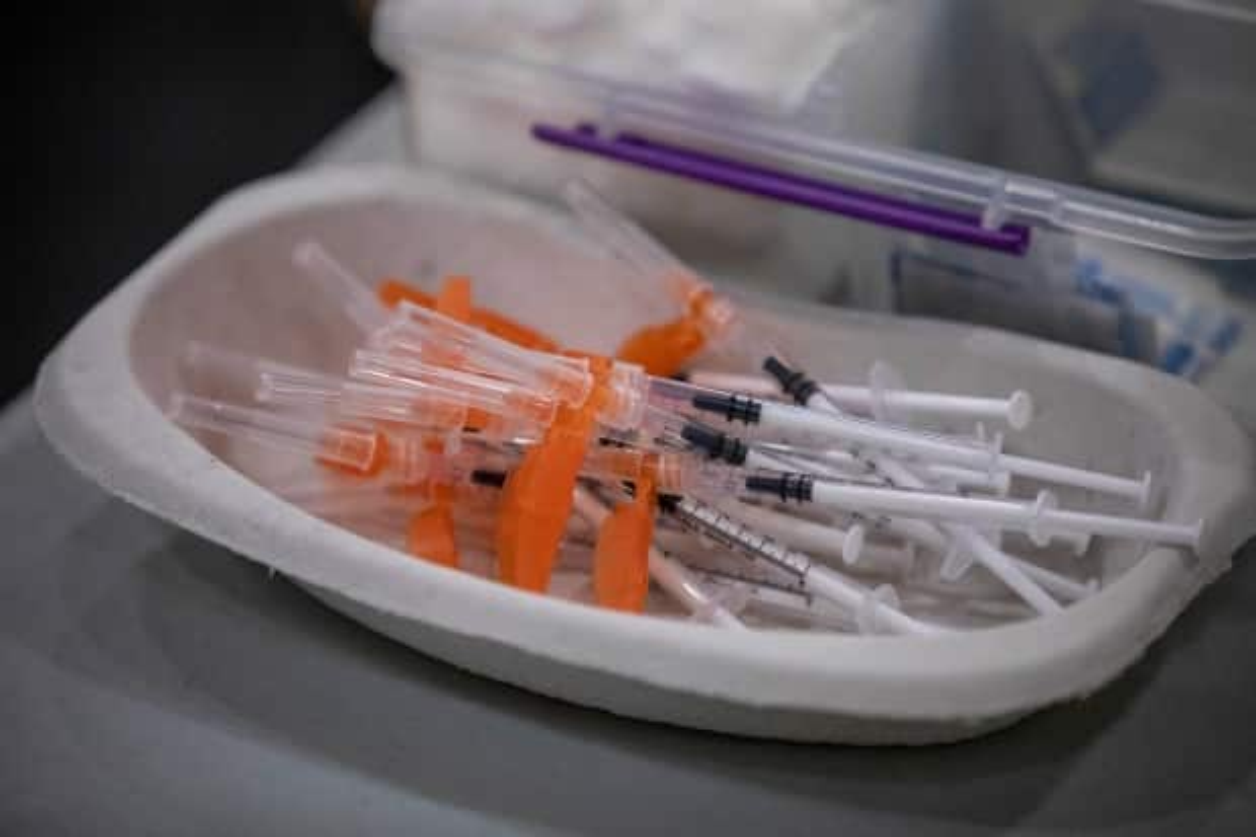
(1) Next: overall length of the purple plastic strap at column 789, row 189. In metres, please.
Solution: roughly 0.11 m
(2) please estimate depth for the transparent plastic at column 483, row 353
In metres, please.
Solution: roughly 0.42 m
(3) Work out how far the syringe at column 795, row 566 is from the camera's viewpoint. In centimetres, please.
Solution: roughly 41 cm
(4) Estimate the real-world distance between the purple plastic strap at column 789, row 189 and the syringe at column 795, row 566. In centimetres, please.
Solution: roughly 9 cm
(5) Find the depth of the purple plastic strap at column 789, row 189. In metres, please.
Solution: roughly 0.45 m
